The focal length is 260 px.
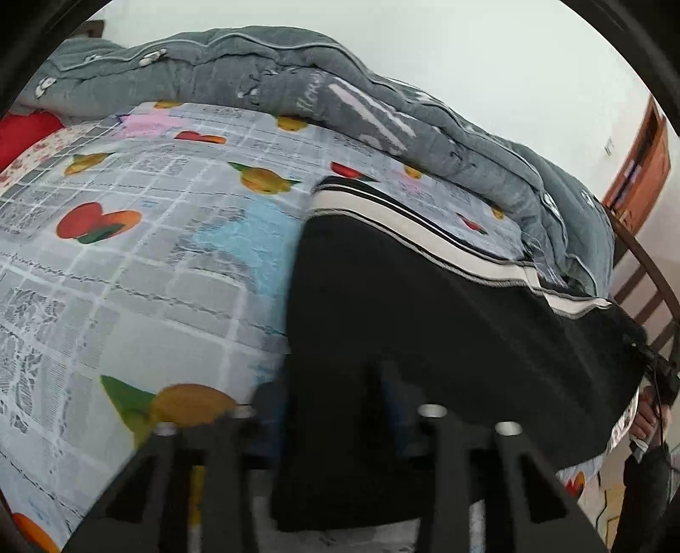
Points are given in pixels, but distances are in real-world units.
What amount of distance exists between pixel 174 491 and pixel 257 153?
35.2 cm

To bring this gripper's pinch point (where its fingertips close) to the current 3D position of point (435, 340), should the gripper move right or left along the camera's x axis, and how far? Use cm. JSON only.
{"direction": "right", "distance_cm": 6.0}

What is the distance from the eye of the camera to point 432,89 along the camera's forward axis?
1.794 feet

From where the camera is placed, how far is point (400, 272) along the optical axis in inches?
6.77

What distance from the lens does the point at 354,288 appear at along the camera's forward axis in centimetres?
15.5

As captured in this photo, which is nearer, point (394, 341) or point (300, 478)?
point (300, 478)

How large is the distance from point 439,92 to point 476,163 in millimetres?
347

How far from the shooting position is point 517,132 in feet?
1.941

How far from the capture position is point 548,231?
1.674 feet

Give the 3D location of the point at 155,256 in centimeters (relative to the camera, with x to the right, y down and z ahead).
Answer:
(-11.1, -2.4, 13.3)

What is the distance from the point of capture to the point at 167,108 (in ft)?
0.973

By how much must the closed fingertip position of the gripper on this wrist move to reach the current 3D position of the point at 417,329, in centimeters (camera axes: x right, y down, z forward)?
(4.9, -1.4, 1.8)

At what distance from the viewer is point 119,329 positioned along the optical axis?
0.313ft

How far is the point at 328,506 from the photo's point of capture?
72 mm

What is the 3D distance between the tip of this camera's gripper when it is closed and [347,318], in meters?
0.026

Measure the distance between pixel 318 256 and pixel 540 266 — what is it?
57.4cm

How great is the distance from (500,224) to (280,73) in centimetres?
55.8

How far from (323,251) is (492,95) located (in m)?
0.855

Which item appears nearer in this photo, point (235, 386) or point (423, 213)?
point (235, 386)

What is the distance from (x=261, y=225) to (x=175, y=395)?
13.7 cm

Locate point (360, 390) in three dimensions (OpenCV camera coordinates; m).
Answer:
(0.011, 0.044, 0.114)

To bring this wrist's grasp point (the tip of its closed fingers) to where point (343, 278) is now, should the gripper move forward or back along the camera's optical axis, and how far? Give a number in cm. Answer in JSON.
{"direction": "forward", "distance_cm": 2.6}

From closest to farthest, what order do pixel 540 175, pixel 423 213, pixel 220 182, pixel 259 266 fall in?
pixel 259 266, pixel 220 182, pixel 423 213, pixel 540 175

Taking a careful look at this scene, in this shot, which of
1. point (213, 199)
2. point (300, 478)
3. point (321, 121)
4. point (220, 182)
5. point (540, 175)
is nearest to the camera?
point (300, 478)

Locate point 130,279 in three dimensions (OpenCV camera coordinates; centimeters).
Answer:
(-11.7, -0.9, 11.5)

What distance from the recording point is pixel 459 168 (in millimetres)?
434

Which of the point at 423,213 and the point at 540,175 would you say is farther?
the point at 540,175
